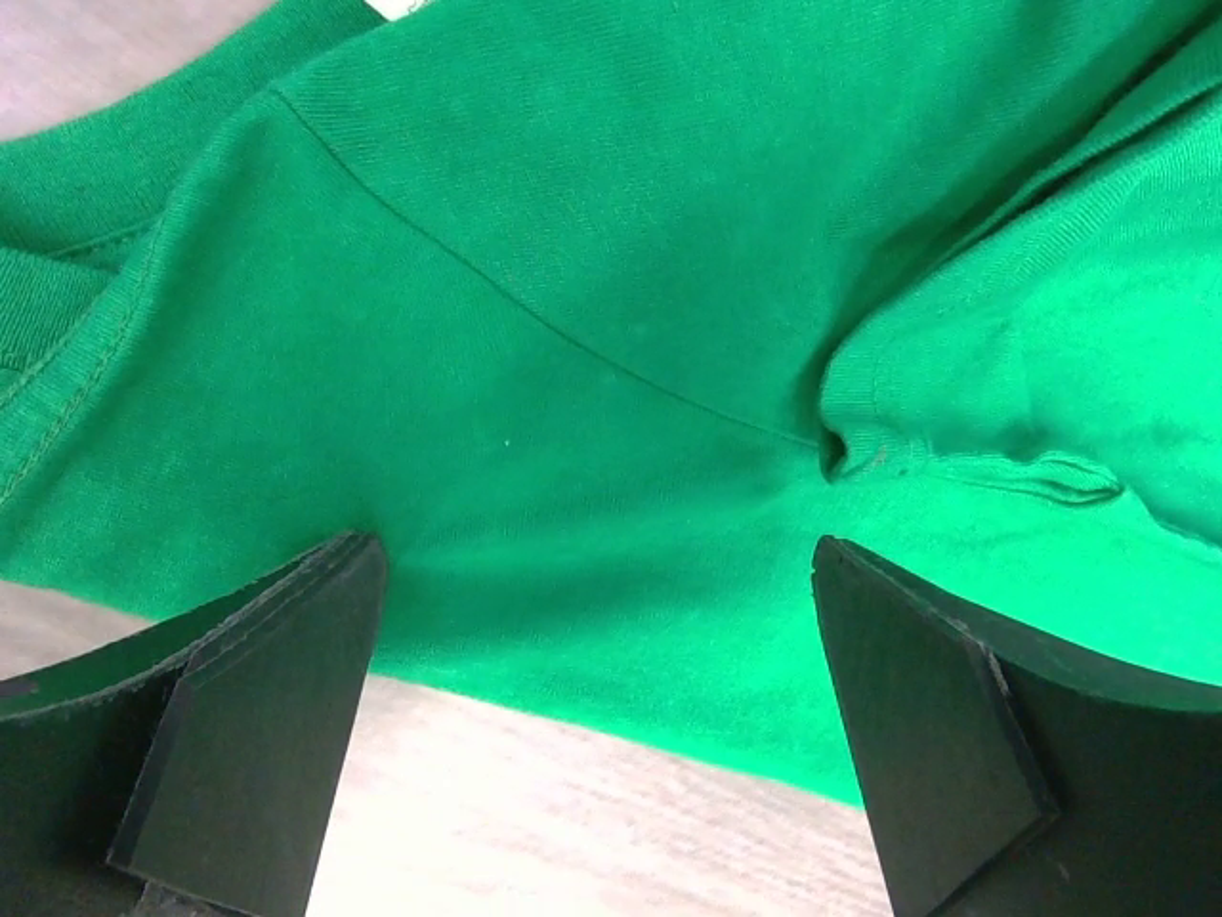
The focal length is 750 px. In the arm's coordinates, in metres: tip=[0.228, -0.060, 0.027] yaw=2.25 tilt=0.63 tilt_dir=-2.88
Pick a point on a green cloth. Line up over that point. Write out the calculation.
Green cloth: at (596, 300)
Where the gripper would land: (580, 532)
Offset right in the picture ~ 0.004 m
Offset up in the picture ~ 0.048 m
Picture right, in the arm's axes = (cos(yaw), sin(yaw)) = (cos(2.25), sin(2.25)) = (-0.628, 0.778)
Picture up, in the arm's axes = (-sin(yaw), cos(yaw)) = (-0.778, -0.628)
Move = offset right * picture right + offset up * picture up = 0.004 * (-0.628, 0.778) + 0.048 * (-0.778, -0.628) = (-0.040, -0.027) m
Target = tip + move = (0.228, -0.060) + (-0.040, -0.027) = (0.188, -0.087) m
Length of the move = sqrt((-0.040)**2 + (-0.027)**2) = 0.048 m
Lined up to begin with (within 0.02 m)? 0.048 >= 0.02, so no
